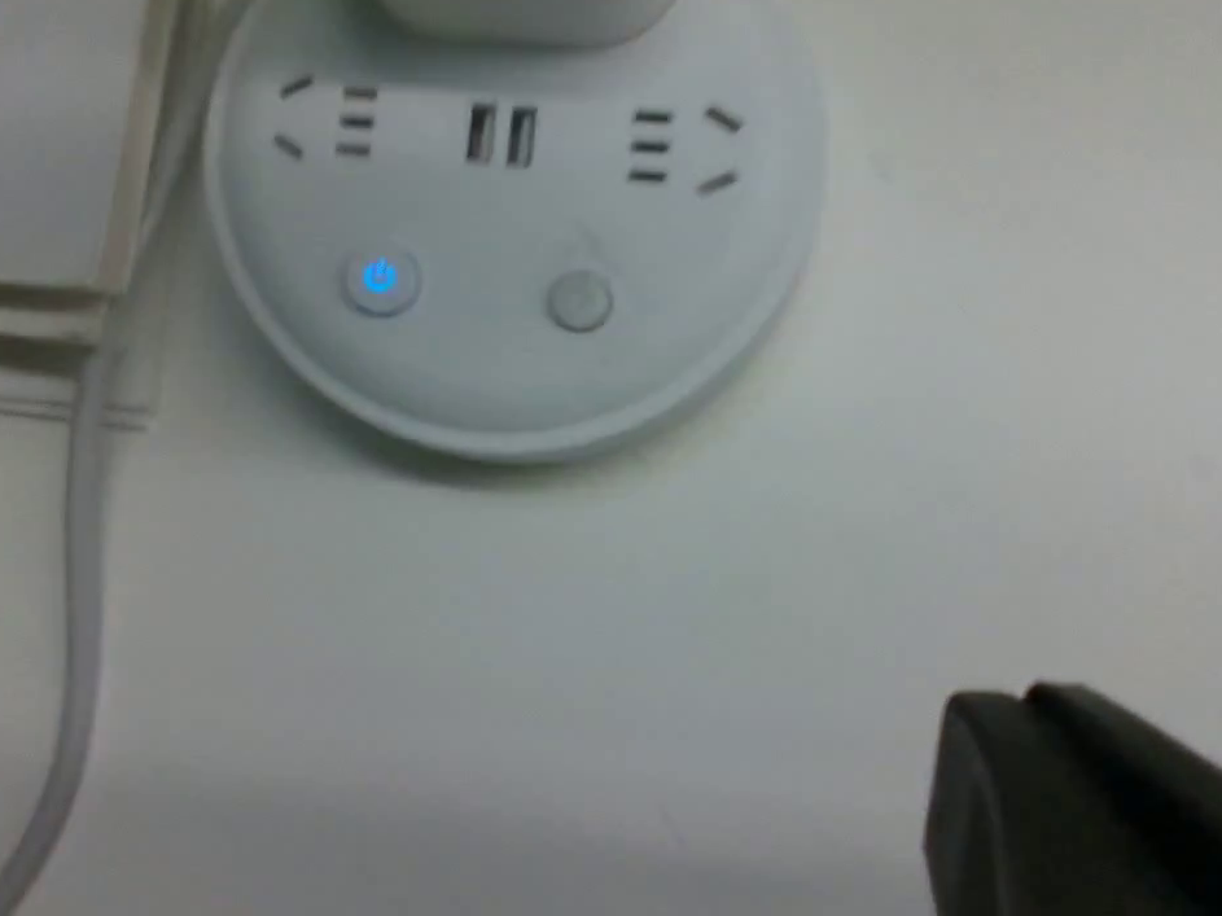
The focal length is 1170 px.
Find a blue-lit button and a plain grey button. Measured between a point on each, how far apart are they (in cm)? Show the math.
Blue-lit button: pixel (380, 280), depth ≈ 24.4 cm
Plain grey button: pixel (579, 299), depth ≈ 24.0 cm
Offset across the image ≈ 4.2 cm
Depth offset = 24.4 - 24.0 = 0.4 cm
Distance = √(offset across the image² + depth offset²) = √(4.2² + 0.4²) = 4.2 cm
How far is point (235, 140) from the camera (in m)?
0.26
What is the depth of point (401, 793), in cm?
26.6
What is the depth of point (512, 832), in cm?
26.3
